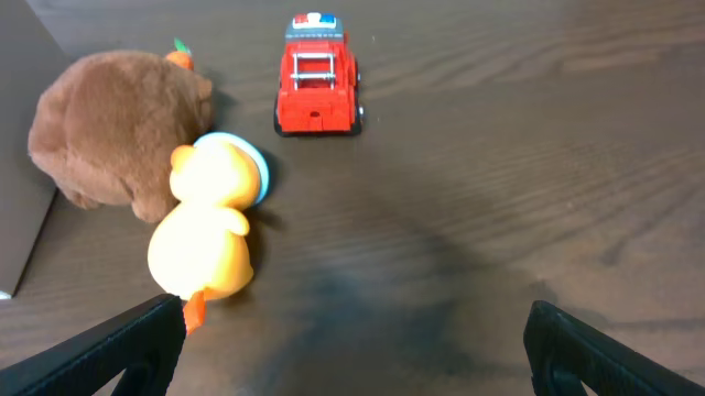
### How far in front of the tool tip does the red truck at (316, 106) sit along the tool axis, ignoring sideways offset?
0.173 m

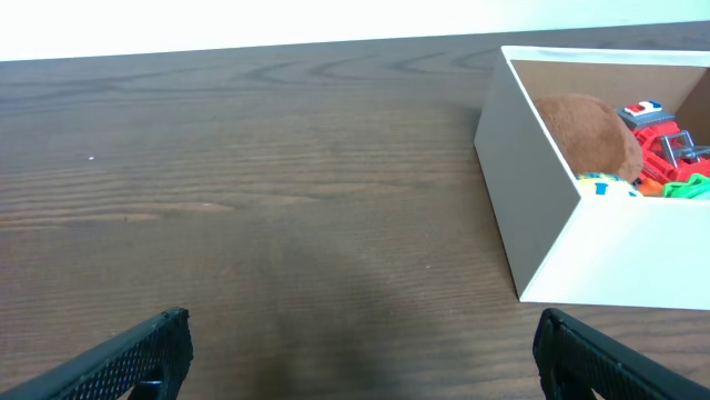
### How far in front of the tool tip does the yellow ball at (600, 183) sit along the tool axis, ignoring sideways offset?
0.129 m

